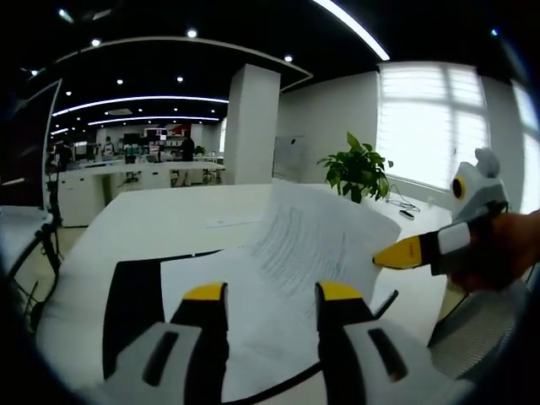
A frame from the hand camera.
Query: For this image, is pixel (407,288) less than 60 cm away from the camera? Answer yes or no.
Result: yes
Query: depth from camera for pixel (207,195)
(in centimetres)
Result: 85.4
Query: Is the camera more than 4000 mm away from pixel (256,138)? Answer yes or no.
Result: no
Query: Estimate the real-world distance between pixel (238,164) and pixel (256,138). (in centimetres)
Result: 54.9
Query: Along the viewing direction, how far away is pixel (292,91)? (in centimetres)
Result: 365.6
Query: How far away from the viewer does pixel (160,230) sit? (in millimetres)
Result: 435
